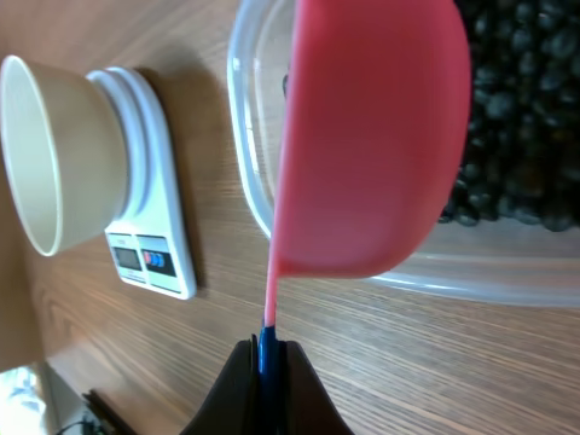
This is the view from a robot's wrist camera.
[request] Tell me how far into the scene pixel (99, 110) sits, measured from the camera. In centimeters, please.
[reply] 30.3 cm
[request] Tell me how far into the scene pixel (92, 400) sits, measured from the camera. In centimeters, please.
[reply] 68.3 cm
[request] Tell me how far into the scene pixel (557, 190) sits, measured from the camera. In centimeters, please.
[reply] 12.2 cm
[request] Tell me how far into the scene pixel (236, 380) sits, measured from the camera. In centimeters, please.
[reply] 7.2 cm
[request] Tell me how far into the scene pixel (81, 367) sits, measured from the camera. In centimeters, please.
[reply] 73.4 cm
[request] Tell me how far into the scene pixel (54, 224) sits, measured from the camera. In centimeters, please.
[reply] 37.3 cm
